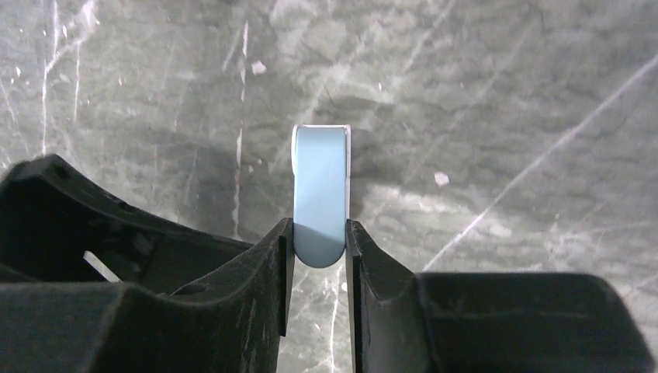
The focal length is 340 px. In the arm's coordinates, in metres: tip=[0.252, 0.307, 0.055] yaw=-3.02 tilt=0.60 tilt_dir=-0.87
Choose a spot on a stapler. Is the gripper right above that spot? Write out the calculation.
Stapler: at (319, 183)
Spot straight below the gripper: (322, 227)
Error right in the picture ≈ 0.001 m
Error up in the picture ≈ 0.023 m
Picture right, in the arm's axes = (cos(yaw), sin(yaw)) = (cos(-3.02), sin(-3.02)) = (-0.993, -0.121)
Picture up, in the arm's axes = (-sin(yaw), cos(yaw)) = (0.121, -0.993)
Move = error right × picture right + error up × picture up = 0.001 × (-0.993, -0.121) + 0.023 × (0.121, -0.993) = (0.002, -0.023) m
Target = tip + move = (0.252, 0.307) + (0.002, -0.023) = (0.254, 0.284) m
Length of the move = √(0.002² + (-0.023)²) = 0.023 m
Lined up (within 0.02 m)? 0.023 ≥ 0.02, so no
